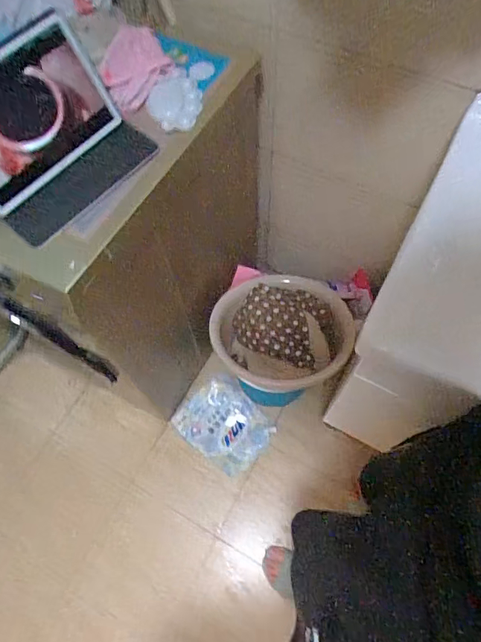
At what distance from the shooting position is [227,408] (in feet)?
4.489

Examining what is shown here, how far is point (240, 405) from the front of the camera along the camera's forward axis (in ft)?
4.498

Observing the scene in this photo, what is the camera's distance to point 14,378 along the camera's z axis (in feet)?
4.853

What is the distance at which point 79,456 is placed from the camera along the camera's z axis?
53.05 inches

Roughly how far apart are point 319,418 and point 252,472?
0.870 feet

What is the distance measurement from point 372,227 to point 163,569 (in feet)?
3.631

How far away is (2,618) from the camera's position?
113.5 centimetres

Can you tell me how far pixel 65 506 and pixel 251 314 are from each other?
0.820 meters

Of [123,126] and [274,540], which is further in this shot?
[274,540]

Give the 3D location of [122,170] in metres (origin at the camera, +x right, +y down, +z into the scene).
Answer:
(-0.205, -0.262, 0.741)

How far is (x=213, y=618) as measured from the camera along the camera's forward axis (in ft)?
3.800

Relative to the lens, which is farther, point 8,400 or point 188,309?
point 8,400

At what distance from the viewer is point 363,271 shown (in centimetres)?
130.1

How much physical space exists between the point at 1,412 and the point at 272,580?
1.022m

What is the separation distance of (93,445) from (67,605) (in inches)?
16.70

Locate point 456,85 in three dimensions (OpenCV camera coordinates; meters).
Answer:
(0.360, -0.393, 0.710)

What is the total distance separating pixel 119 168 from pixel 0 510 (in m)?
1.144

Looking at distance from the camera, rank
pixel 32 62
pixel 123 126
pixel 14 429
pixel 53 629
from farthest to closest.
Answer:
pixel 14 429, pixel 53 629, pixel 123 126, pixel 32 62

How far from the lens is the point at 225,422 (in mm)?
1352

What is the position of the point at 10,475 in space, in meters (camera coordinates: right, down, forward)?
(-0.735, 0.493, 1.359)

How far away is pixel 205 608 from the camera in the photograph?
1.164 m

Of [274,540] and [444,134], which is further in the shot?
[274,540]

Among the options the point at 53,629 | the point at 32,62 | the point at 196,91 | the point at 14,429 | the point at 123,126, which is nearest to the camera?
the point at 32,62
